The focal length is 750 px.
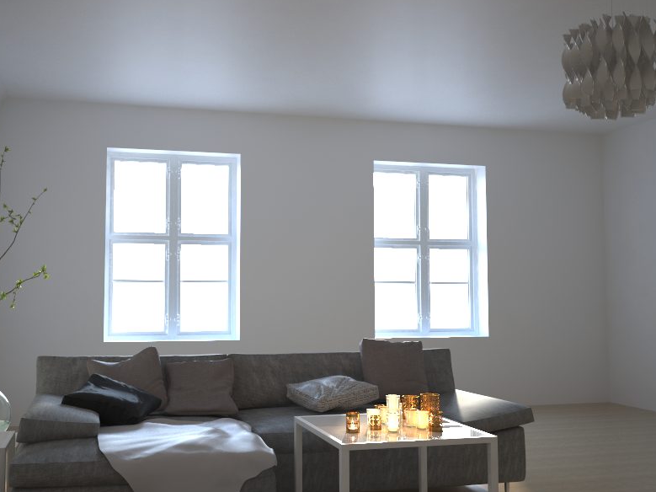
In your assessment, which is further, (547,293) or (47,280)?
(547,293)

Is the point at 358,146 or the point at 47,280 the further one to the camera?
the point at 358,146

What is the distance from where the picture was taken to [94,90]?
610cm

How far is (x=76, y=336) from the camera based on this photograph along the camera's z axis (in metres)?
6.33

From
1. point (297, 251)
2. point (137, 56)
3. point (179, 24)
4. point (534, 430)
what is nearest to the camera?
point (179, 24)

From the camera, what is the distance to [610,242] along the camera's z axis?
7.92 meters

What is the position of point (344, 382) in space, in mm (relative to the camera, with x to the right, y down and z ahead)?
(95, 777, 4277)

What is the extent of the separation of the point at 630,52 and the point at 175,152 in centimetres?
485

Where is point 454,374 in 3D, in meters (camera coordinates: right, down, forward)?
(1.23, 1.25, 7.37)

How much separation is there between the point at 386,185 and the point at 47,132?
3.28 m

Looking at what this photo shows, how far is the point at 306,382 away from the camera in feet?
14.2

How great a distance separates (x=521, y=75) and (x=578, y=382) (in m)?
3.49

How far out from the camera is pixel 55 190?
6355 mm

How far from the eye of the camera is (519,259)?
7.67m

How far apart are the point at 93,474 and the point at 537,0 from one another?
11.4 ft

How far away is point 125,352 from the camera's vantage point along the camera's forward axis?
21.1 feet

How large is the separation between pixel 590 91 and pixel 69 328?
16.3 feet

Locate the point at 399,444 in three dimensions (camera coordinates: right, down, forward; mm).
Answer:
(282, 786, 2979)

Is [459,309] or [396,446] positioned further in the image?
[459,309]

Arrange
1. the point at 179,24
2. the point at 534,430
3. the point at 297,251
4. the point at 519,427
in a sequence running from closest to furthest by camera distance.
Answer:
the point at 519,427, the point at 179,24, the point at 534,430, the point at 297,251

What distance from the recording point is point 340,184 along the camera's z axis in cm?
715

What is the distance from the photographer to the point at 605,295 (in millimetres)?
7952

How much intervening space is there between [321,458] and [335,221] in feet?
11.9
